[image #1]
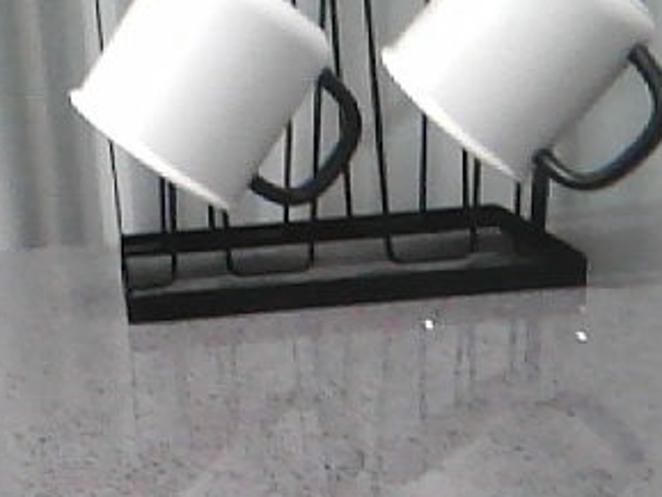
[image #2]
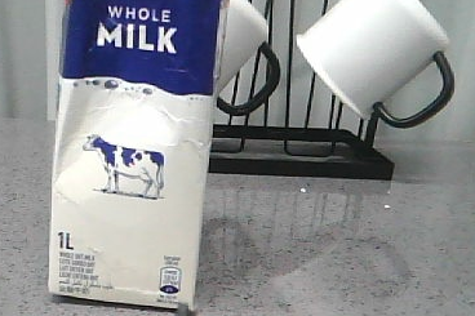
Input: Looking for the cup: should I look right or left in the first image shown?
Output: left
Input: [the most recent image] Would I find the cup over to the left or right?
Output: right
